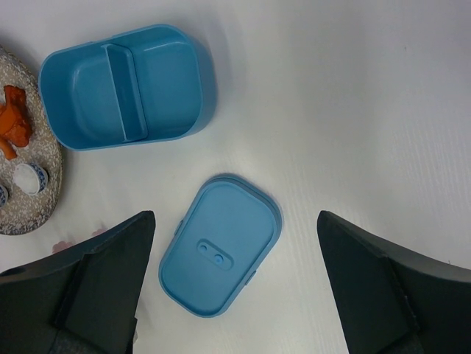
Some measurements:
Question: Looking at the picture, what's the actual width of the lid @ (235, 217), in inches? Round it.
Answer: 4 in

